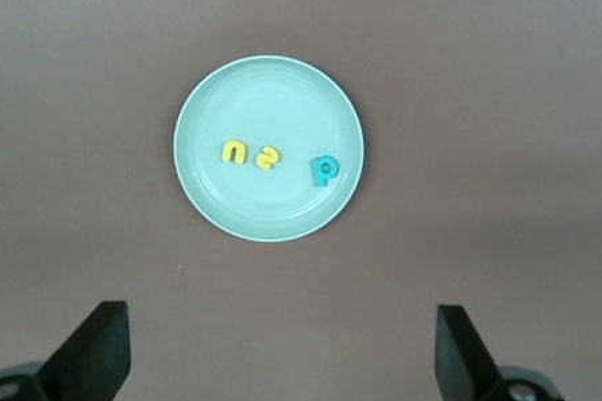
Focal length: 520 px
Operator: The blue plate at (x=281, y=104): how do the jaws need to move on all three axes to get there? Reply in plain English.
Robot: In gripper coordinates, the offset from the fingertips to the blue plate at (x=281, y=104) is 29 mm left, 37 mm up and 402 mm forward.
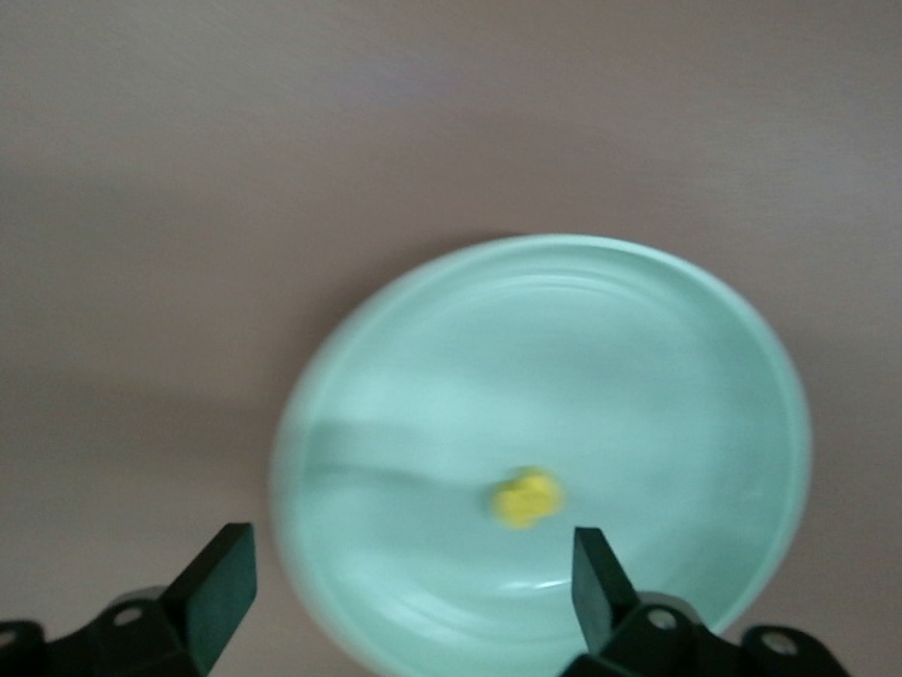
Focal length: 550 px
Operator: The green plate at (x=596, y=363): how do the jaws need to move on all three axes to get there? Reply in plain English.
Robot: In gripper coordinates, the offset from the fingertips to the green plate at (x=596, y=363) is 67 mm right, 45 mm up and 55 mm forward.
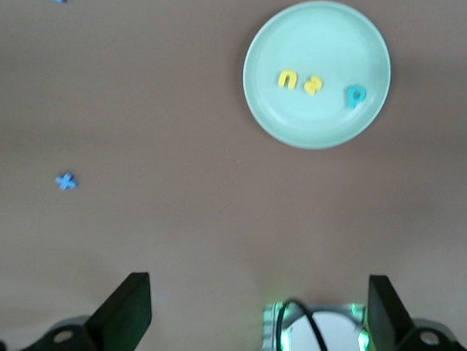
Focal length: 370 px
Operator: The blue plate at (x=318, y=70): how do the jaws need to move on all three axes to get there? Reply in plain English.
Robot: In gripper coordinates, the offset from the fingertips to the blue plate at (x=318, y=70) is 56 mm right, 126 mm up and 365 mm forward.
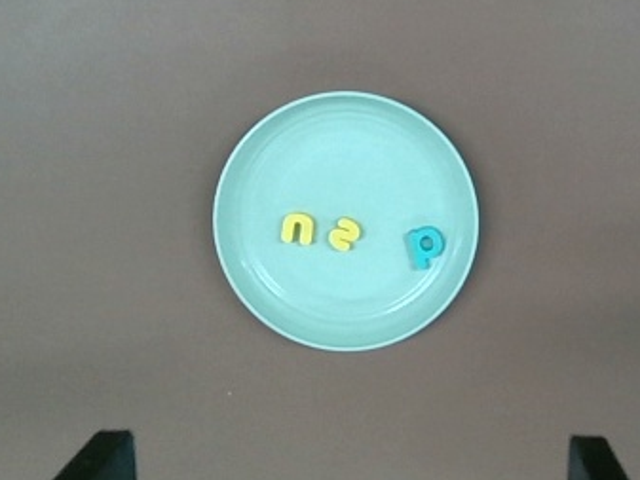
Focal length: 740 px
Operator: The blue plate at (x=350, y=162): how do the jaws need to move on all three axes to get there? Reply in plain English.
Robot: In gripper coordinates, the offset from the fingertips to the blue plate at (x=350, y=162) is 29 mm left, 31 mm up and 406 mm forward.
